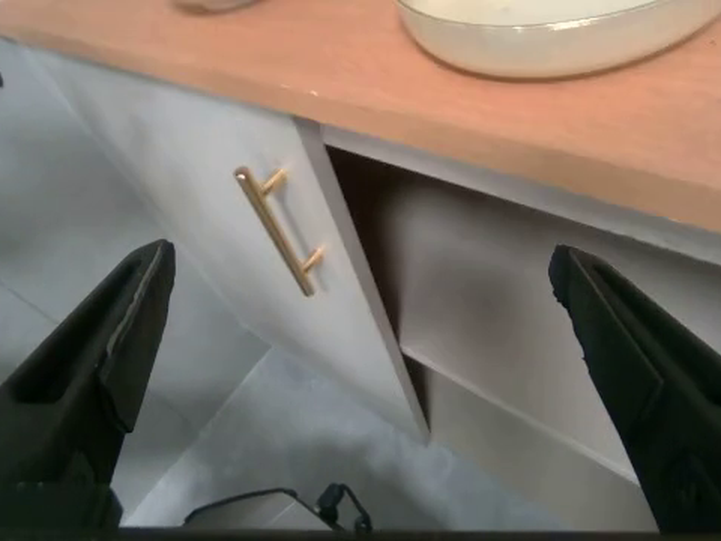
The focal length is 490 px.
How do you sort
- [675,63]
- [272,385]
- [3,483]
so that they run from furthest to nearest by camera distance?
[272,385]
[675,63]
[3,483]

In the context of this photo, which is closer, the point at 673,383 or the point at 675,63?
the point at 673,383

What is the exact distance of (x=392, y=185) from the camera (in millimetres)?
687

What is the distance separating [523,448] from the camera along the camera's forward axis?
0.703 metres

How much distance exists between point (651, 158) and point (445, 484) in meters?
0.778

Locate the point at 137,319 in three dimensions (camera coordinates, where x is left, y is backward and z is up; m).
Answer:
(0.043, -0.092, -0.009)

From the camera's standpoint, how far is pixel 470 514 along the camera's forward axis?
31.16 inches

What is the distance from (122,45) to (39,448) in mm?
288

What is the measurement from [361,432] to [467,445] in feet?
0.837

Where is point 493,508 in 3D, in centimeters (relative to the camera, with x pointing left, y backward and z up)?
(-20.8, -78.8, -37.5)

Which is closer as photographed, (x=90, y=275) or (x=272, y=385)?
(x=90, y=275)

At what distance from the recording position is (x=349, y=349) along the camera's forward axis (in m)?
0.601

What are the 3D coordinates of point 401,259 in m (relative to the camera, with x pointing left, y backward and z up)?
(-0.050, -0.610, 0.014)

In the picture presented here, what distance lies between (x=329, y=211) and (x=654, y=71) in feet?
0.710

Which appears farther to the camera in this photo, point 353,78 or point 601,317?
point 353,78

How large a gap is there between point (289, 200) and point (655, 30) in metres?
0.258

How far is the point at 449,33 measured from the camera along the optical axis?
185 millimetres

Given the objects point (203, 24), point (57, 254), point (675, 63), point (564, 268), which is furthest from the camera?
point (57, 254)

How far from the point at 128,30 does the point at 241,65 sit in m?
0.114

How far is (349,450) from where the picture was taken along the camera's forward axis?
2.949ft

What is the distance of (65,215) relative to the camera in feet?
2.013

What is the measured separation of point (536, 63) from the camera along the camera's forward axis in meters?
0.177

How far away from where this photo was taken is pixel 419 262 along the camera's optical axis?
599 millimetres
